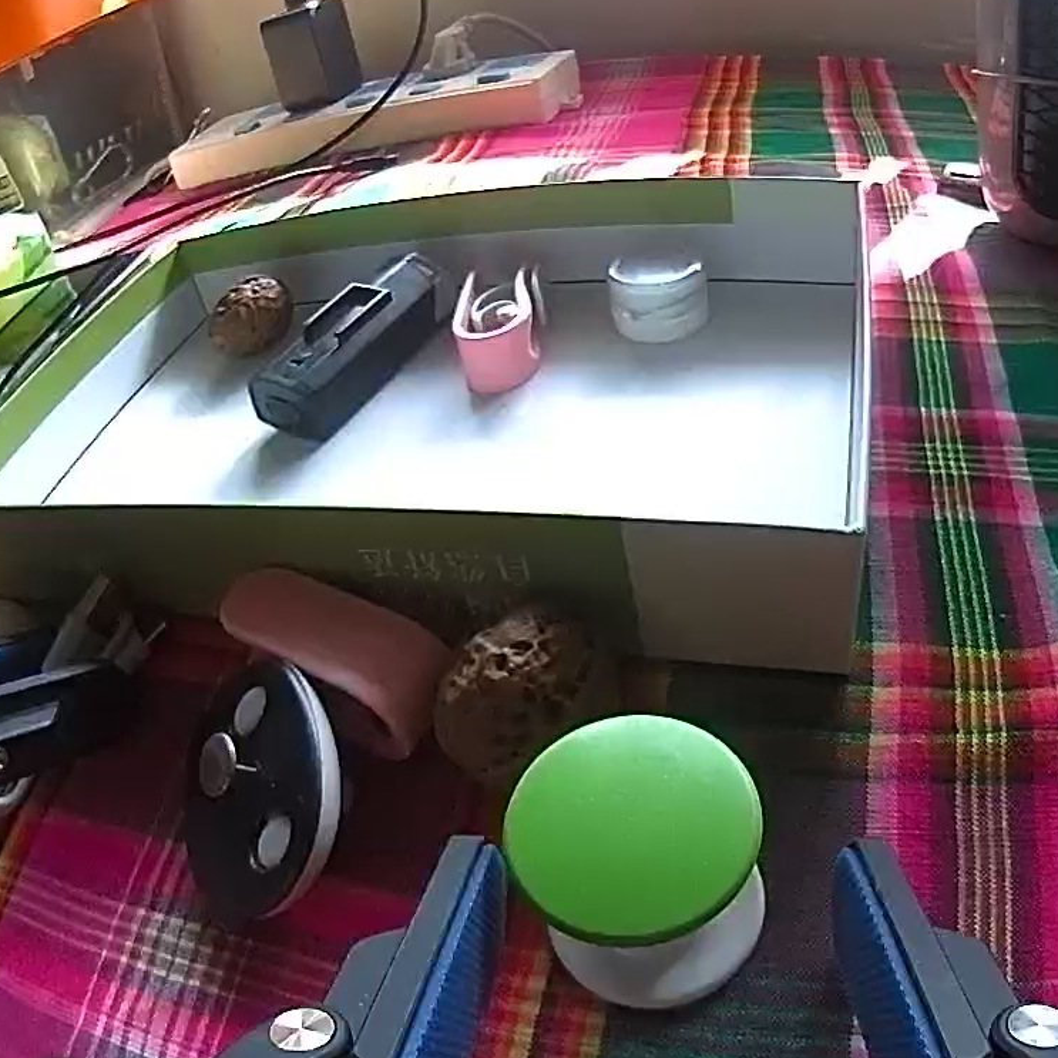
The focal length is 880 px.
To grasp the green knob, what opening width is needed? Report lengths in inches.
approximately 1.2 inches
